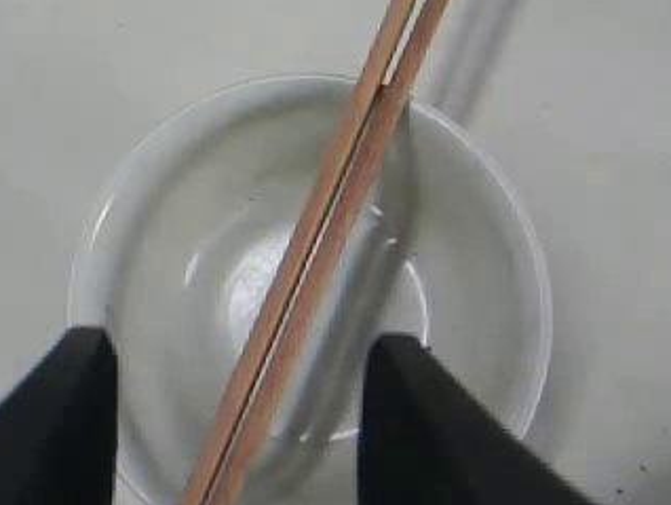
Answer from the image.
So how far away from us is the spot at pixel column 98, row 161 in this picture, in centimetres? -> 34.8cm, roughly.
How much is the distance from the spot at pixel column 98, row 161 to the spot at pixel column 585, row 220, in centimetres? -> Around 15.8cm, point to point.
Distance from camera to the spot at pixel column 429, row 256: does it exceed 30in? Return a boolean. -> false
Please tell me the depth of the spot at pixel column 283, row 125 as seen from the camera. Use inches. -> 12.0in or so.
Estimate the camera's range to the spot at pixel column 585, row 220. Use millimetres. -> Somewhere near 330mm.
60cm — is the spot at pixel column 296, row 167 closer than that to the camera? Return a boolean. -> true
